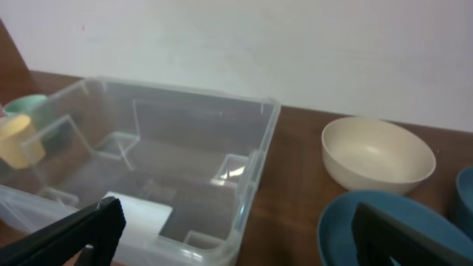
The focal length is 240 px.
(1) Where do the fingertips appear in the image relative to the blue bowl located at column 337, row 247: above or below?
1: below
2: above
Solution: 2
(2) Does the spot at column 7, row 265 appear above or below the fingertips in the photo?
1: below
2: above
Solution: 1
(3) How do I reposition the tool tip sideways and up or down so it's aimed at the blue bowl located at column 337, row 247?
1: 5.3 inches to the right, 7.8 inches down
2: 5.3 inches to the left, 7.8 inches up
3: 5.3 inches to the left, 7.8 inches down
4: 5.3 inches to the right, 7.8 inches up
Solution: 1
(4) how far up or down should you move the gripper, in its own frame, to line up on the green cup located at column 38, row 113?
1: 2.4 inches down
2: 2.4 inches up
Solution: 1
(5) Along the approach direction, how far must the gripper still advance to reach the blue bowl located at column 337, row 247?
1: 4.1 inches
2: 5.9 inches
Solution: 2
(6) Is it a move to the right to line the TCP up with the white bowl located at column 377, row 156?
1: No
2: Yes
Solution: 2
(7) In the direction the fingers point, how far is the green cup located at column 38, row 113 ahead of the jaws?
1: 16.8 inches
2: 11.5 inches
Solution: 2
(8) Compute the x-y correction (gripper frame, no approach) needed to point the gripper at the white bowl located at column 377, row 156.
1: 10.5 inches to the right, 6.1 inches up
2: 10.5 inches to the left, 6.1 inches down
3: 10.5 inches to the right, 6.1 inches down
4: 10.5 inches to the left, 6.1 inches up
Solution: 3
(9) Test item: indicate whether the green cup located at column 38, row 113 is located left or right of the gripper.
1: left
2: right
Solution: 1
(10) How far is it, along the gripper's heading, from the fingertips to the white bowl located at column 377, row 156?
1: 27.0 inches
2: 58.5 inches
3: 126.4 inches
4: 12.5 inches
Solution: 4
